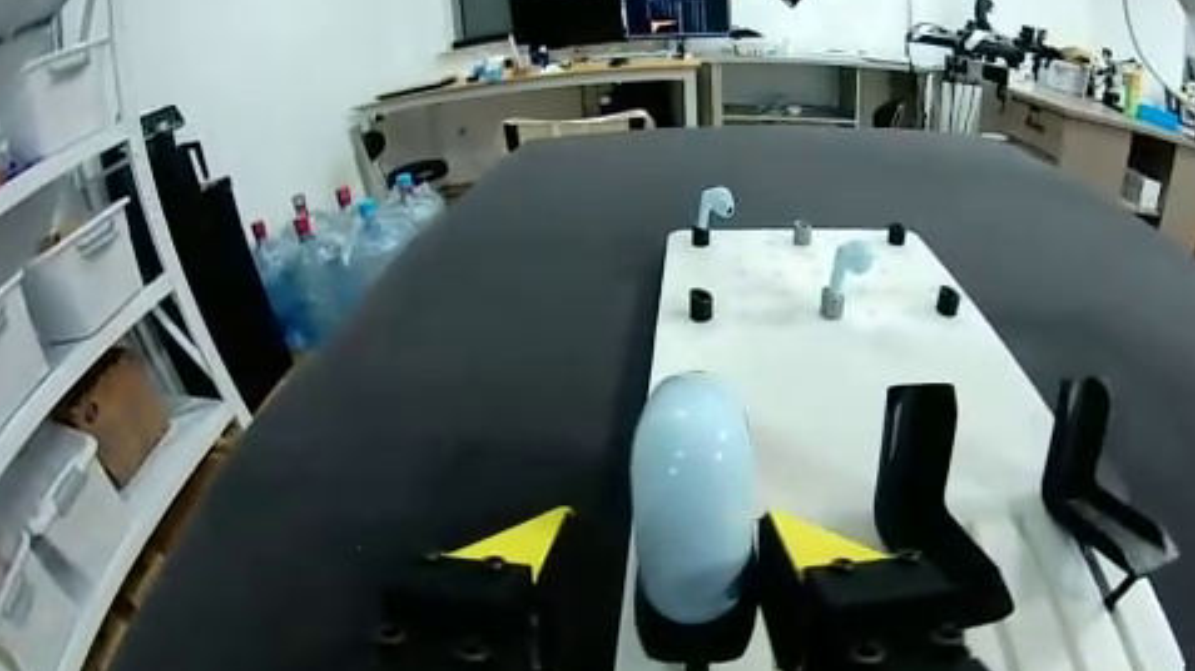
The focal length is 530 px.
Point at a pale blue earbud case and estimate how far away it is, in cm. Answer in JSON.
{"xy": [692, 469], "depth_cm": 9.1}
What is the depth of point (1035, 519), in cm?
12.6
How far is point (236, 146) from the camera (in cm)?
142.3
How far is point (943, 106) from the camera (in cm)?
213.9
